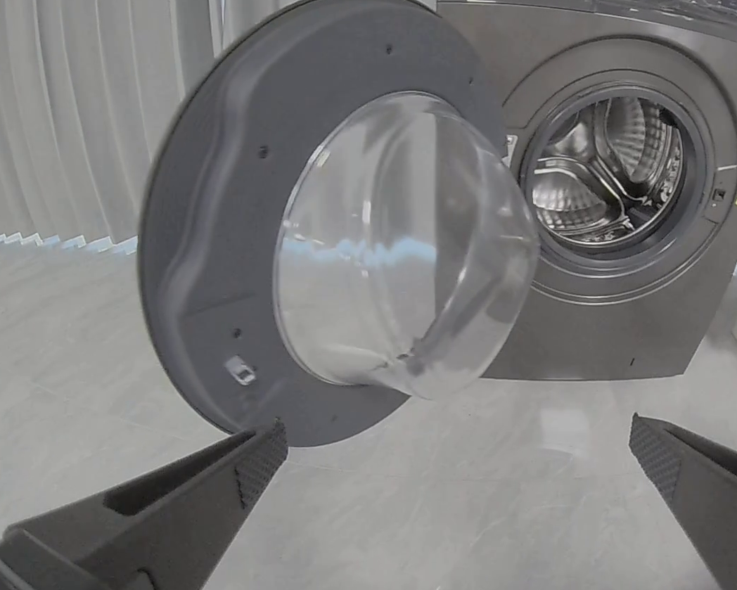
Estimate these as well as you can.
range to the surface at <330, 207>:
10.0 inches.
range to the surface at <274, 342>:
11.3 inches.
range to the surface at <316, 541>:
22.2 inches.
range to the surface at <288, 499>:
24.8 inches.
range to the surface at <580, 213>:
30.1 inches.
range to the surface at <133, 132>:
45.7 inches.
